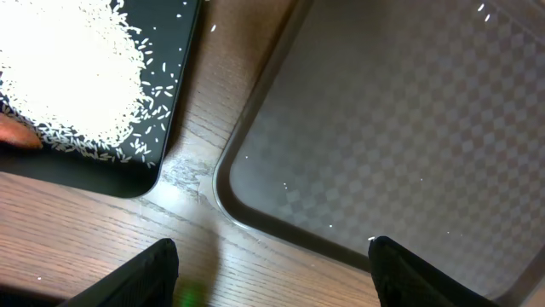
Question: How far is the black tray @ x=117, y=179 from where the fingertips are? No need to be exact.
Answer: 191 mm

Question: Am I to the right of the carrot @ x=18, y=136, meaning I should slide left?
Answer: Yes

Question: Along the line the hand is pointing, how far ahead of the fingertips does the carrot @ x=18, y=136 lie? No need to be exact.
Answer: 129 mm

